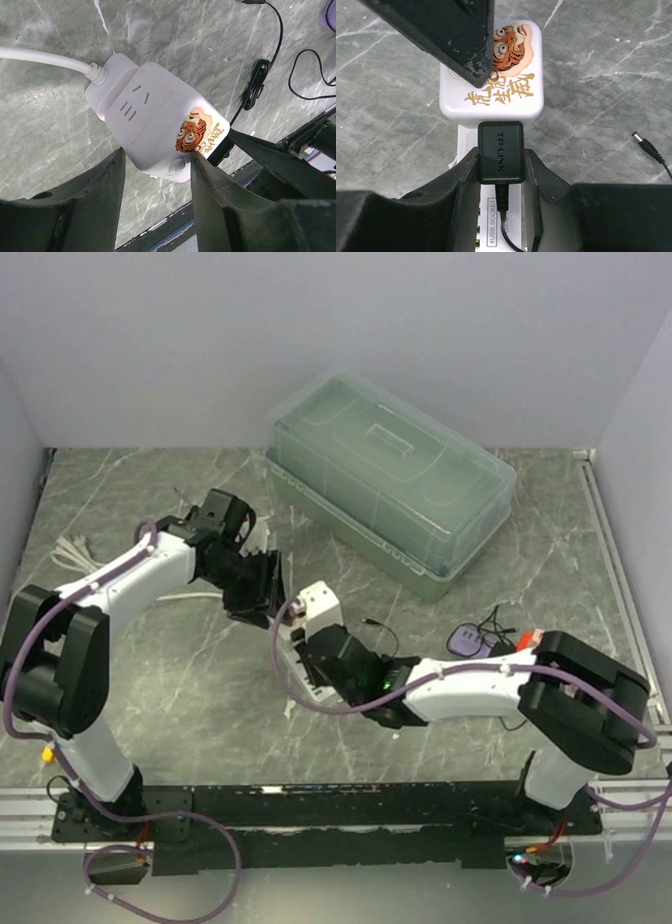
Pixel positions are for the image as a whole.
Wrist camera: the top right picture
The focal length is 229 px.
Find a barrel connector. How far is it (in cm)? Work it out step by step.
Pixel: (644, 144)
Edges: (634, 132), (671, 173)
Apparent span = √((671 - 634)² + (173 - 132)²) = 55 px
Actual span ≈ 5.0 cm
Depth = focal length × actual span / apparent span = 229 × 5.0 / 55 = 20.8 cm
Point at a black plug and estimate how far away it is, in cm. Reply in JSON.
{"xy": [499, 148], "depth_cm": 12.6}
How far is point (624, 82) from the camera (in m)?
0.22
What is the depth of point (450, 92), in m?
0.12
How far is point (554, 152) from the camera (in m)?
0.20
